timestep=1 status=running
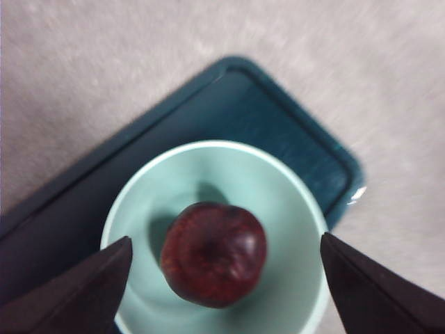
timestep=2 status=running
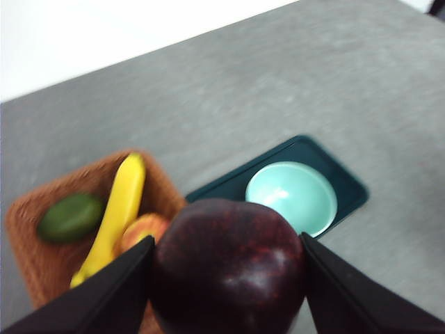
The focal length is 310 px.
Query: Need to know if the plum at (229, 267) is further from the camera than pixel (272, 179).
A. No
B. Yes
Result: A.
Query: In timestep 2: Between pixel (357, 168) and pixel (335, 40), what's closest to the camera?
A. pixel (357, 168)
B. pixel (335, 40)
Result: A.
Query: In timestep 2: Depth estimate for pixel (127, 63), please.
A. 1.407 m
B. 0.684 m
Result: B.
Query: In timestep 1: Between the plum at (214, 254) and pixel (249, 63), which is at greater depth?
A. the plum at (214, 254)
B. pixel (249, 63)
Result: B.
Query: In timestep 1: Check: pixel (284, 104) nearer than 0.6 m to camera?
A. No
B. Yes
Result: B.
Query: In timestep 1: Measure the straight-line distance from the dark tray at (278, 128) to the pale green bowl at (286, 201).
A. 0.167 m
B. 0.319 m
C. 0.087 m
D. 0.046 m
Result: C.
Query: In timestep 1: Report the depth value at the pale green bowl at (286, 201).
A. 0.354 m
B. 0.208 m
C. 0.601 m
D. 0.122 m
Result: B.
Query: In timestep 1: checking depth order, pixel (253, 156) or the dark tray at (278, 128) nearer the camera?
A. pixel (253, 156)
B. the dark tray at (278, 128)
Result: A.
